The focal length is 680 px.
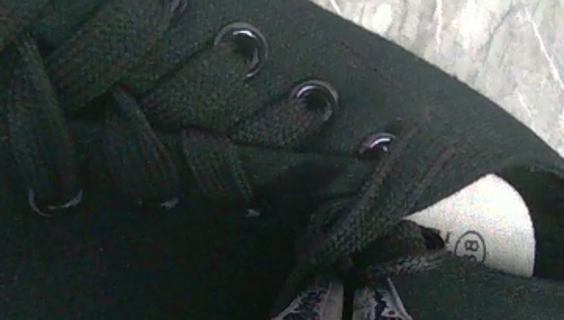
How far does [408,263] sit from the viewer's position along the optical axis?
13.6cm

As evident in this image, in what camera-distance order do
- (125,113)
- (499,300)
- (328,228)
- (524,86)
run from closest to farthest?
(125,113)
(328,228)
(499,300)
(524,86)

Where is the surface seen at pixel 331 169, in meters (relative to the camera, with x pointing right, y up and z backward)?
(0.010, -0.002, -0.128)

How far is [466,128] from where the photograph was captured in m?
0.135

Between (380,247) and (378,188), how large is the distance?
0.013m

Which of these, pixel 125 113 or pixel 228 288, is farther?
pixel 228 288

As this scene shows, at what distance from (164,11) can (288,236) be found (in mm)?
49

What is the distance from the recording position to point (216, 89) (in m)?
0.114

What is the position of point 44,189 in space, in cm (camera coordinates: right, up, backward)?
(-3.6, -0.5, -11.1)

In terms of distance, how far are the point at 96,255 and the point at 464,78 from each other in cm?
14.0

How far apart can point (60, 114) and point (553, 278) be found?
14.2 cm

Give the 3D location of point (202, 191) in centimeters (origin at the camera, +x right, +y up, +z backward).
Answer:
(-1.3, -0.6, -12.1)

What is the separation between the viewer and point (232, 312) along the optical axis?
13.5cm

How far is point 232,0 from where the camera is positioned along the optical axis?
116 mm

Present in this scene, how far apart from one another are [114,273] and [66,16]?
0.045 m

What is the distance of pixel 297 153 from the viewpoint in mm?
124

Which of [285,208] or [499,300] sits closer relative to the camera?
[285,208]

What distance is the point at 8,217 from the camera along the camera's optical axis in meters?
0.112

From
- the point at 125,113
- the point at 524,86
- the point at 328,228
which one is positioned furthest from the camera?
the point at 524,86

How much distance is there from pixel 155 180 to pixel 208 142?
0.011m

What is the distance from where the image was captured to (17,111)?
0.344ft

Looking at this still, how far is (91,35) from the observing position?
0.105 meters
